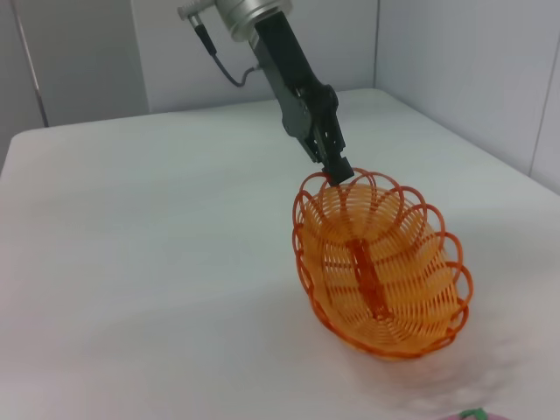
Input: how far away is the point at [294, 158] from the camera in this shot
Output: roughly 0.686 meters
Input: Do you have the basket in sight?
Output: yes
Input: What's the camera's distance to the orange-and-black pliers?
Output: I can't find the orange-and-black pliers in this picture.
